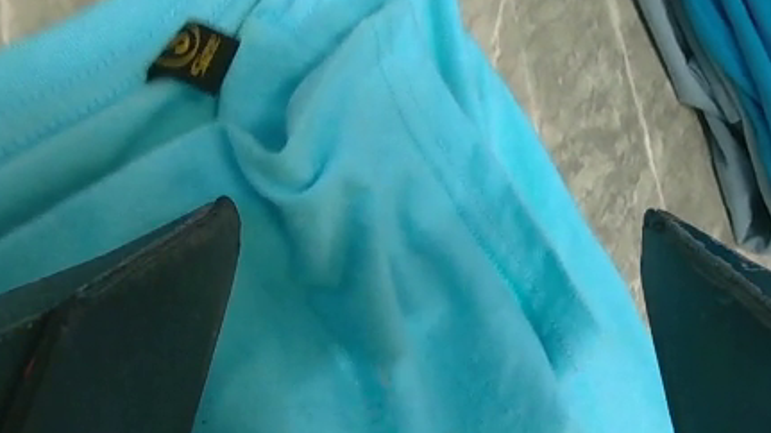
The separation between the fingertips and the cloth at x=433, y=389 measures two inches.
